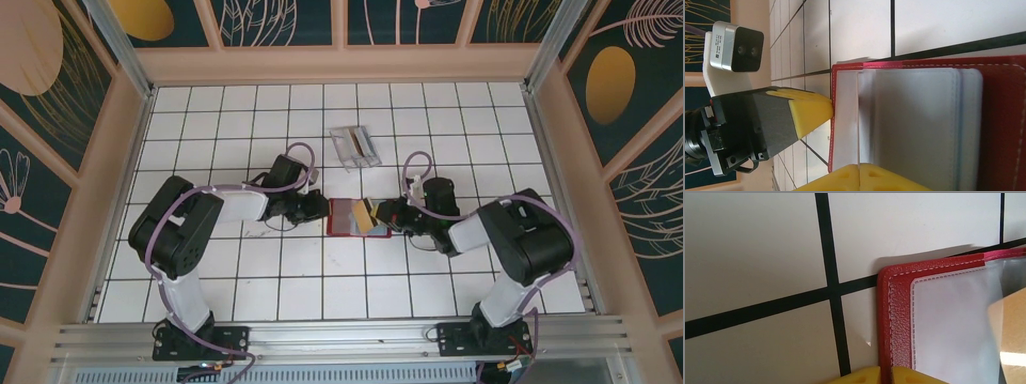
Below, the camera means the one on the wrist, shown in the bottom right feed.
**Where does the open red card holder at (894,322) sit laterally compared with the fingertips in inches? Reply in plain English.**
Maybe 0.1 inches to the right.

**Vertically, in the gripper's view, how far is the open red card holder at (894,322) from the jaws' center line in inches? Reply in plain English.**
Just 0.8 inches up.

**Find the distance between the open red card holder at (894,322) and the camera. [inches] Reply in plain English.**
The depth is 3.5 inches.

